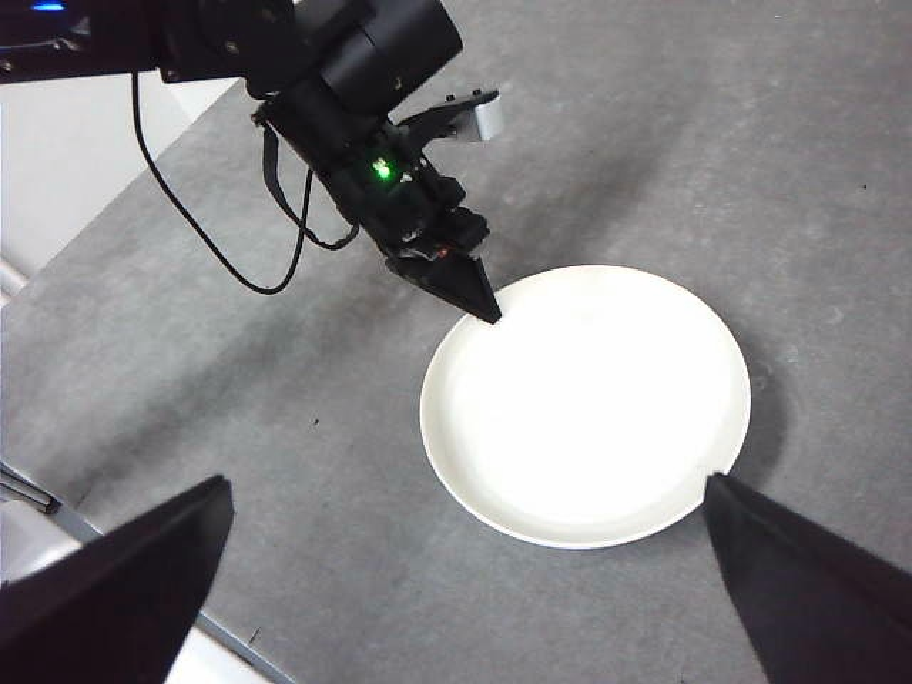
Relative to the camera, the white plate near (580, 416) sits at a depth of 17 inches.
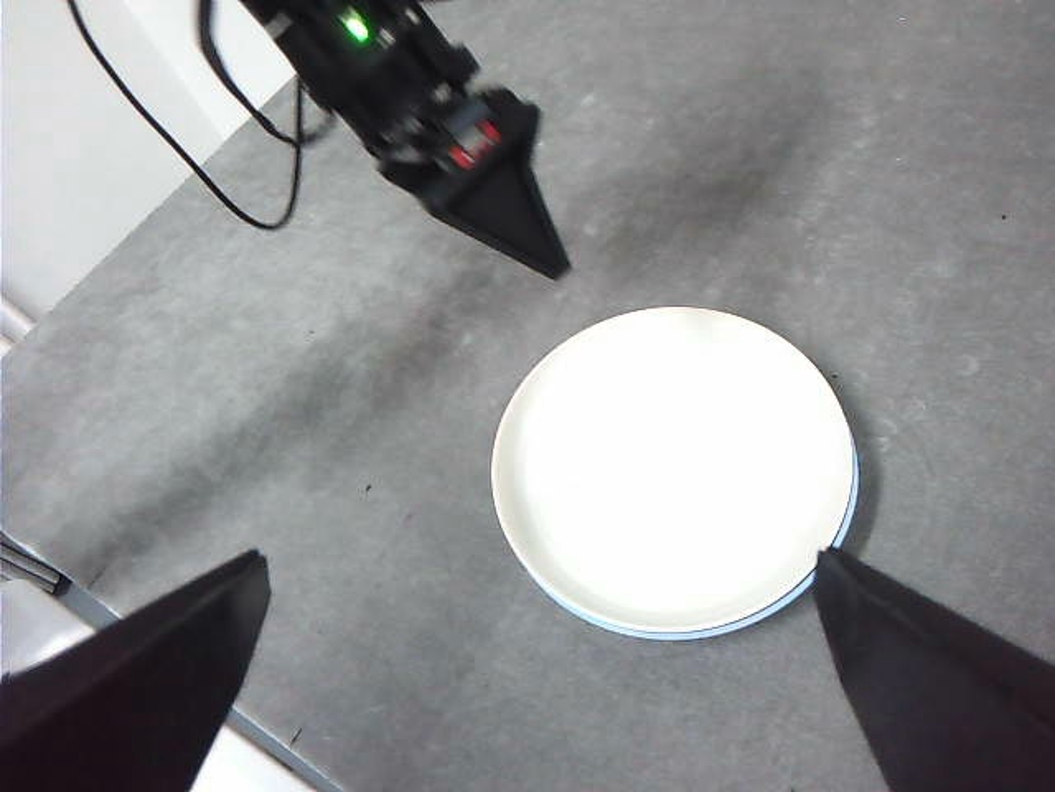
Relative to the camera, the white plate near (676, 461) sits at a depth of 18 inches.
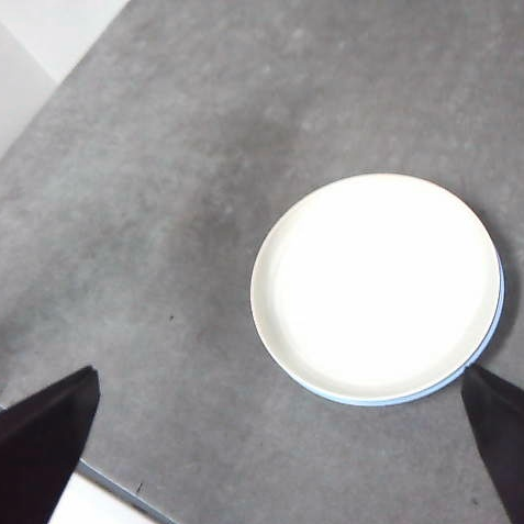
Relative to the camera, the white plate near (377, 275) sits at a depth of 17 inches.
